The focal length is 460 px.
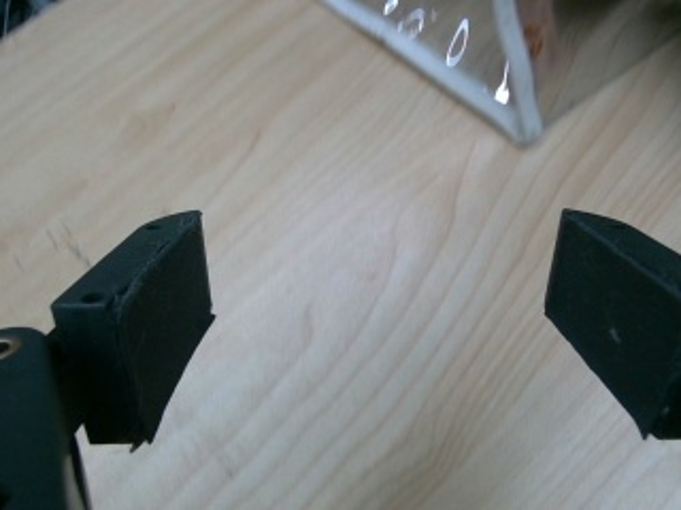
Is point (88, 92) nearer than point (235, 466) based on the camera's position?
No

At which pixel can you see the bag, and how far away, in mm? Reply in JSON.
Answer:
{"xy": [522, 126], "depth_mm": 219}

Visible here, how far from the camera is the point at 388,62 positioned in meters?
0.258

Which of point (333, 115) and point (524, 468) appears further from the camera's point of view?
point (333, 115)

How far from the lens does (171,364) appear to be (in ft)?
0.285

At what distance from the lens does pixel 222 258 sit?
0.218 m

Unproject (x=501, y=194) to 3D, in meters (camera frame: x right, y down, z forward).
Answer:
(0.072, -0.027, 0.206)

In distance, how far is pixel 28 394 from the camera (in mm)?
60

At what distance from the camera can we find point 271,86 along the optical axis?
268 millimetres

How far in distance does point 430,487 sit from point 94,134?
0.262 metres

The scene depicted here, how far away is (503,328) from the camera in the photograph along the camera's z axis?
17.9cm

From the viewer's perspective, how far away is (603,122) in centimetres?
21.3

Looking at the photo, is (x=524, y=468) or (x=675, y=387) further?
(x=524, y=468)

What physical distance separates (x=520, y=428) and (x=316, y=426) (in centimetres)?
7.5

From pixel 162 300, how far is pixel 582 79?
0.230 m

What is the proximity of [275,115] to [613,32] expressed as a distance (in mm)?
181

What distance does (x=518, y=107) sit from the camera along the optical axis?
0.732 feet

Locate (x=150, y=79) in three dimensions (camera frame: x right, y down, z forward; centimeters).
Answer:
(-11.9, -11.0, 29.2)
